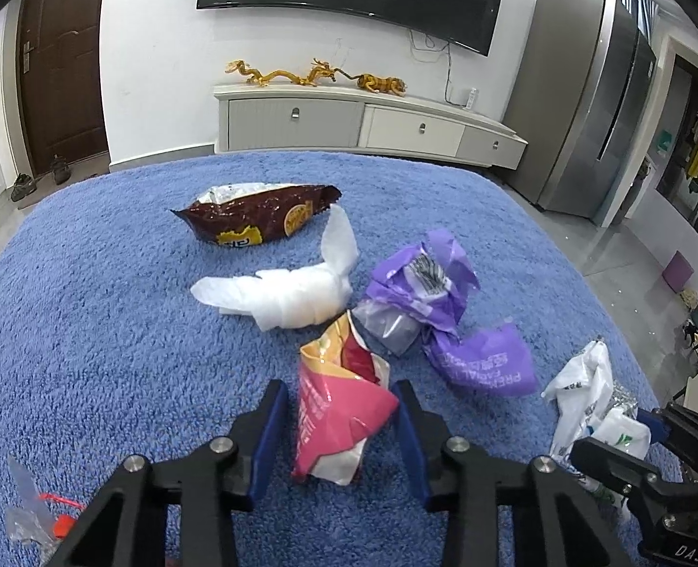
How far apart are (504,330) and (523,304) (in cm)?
8.4

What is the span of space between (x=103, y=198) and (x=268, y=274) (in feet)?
0.730

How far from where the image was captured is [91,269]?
0.148 m

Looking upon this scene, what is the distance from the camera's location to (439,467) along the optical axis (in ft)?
0.225

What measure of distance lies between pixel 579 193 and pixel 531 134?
56.5 cm

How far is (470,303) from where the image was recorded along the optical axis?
179 millimetres

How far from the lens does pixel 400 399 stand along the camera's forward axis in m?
0.104

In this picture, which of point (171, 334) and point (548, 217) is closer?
point (171, 334)

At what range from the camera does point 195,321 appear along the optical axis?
0.138m

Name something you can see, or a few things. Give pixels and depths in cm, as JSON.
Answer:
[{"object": "crinkled pink snack bag", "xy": [340, 410], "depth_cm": 9.1}, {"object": "shaggy blue rug", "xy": [99, 297], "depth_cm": 13.5}, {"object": "crumpled tissue", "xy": [286, 292], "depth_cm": 12.6}]

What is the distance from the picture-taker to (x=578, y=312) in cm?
19.9

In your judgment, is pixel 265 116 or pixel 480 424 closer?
pixel 480 424

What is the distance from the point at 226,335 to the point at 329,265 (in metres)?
0.060

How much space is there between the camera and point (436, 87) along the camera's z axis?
1459 mm

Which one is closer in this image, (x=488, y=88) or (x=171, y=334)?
(x=171, y=334)

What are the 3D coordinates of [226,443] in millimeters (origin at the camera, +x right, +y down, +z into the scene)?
(-36, 46, 74)

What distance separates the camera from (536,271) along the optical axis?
0.734 ft

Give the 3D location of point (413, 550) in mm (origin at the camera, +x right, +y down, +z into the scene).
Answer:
(26, 100, 79)
